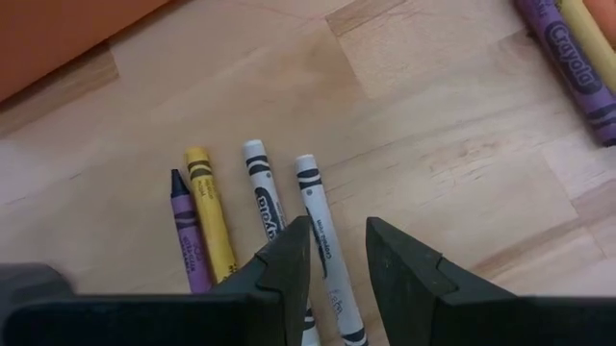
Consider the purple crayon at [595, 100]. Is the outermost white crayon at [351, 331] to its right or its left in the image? left
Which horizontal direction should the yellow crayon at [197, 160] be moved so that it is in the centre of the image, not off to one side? right
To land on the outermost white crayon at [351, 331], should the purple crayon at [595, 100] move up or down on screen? down
